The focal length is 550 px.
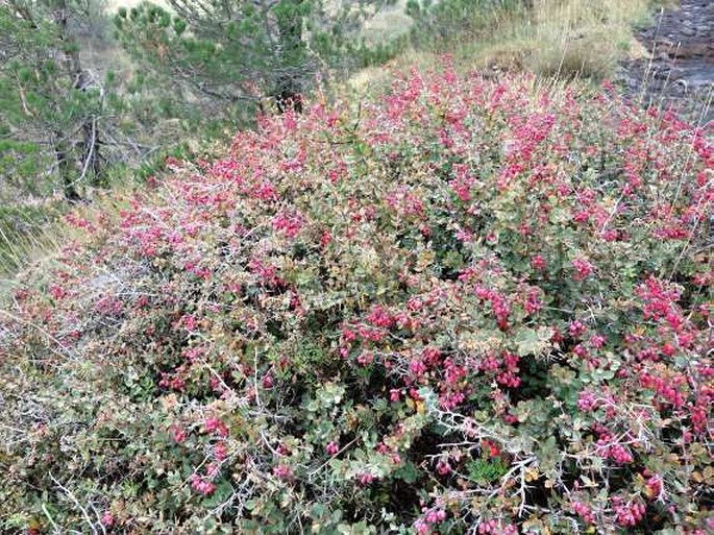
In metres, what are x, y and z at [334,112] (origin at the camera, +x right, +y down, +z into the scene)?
(-0.13, -0.89, 3.15)

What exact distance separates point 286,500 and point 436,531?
0.50m

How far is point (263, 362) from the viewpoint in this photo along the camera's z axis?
2.29 metres

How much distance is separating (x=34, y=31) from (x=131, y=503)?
5.60 meters

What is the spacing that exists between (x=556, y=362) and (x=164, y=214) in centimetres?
225

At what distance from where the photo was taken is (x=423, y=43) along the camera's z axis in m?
8.38

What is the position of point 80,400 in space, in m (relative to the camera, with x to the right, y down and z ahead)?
(-1.16, 0.56, 2.31)

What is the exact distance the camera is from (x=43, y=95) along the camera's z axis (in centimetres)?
585

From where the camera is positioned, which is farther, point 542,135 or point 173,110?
point 173,110

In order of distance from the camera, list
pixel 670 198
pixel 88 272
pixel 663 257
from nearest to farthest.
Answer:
pixel 663 257
pixel 670 198
pixel 88 272

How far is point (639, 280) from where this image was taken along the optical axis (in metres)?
2.30

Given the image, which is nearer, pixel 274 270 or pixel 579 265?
pixel 579 265

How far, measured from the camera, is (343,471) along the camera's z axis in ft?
5.94

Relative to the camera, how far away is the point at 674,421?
71.9 inches

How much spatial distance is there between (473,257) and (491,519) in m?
0.94

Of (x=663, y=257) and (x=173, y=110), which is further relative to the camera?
(x=173, y=110)

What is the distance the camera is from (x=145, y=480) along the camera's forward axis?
218cm

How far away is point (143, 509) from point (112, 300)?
1100 millimetres

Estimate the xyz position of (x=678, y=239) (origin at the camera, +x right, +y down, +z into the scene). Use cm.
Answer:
(136, -12, 232)

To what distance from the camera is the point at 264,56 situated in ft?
19.1

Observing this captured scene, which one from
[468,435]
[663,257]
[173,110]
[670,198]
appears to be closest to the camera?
[468,435]

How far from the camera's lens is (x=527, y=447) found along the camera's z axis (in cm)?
172

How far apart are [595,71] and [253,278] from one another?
5.35 metres
